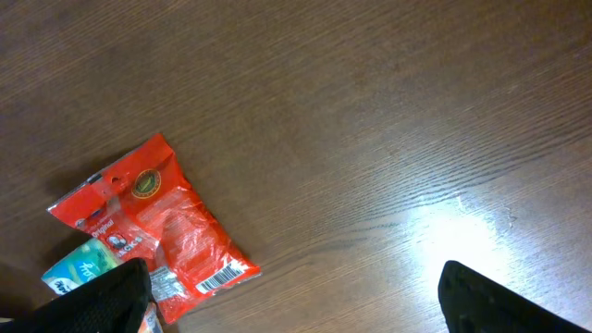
**If the photo is revealed on screen with a downward wipe, which of the barcode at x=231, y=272 or the orange pack shows up first?**
the orange pack

**Would light from a torch held at the barcode have to travel right or left across the picture to reach the orange pack?**
left

**Does moving the barcode a short way to the left in the image take it farther from the orange pack?**
no

**In a NumPy image array indexed as img[row, col] with row 0 at the top, is the row index of the barcode larger than that of the orange pack?**
yes

